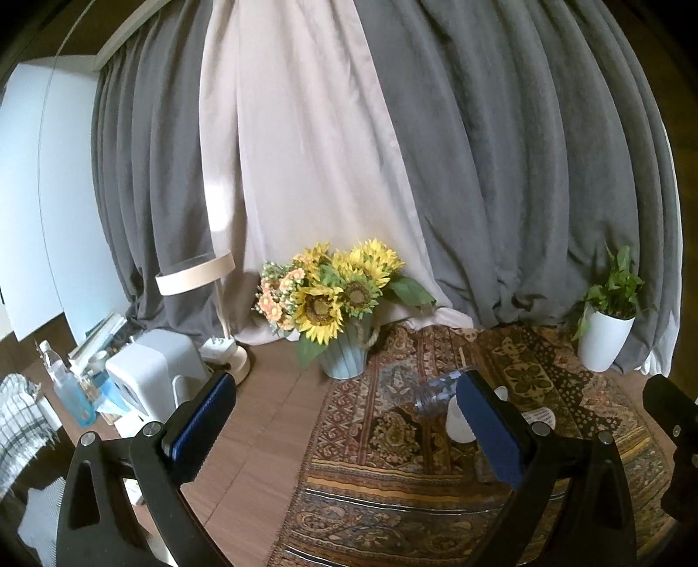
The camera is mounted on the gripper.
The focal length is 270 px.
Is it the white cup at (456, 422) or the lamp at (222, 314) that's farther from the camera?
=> The lamp
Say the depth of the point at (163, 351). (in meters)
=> About 0.368 m
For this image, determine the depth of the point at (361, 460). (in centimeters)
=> About 35.9 cm
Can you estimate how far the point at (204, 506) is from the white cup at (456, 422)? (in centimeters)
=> About 40.9 cm
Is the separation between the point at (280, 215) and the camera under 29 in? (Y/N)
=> Y
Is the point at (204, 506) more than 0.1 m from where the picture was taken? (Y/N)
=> Y
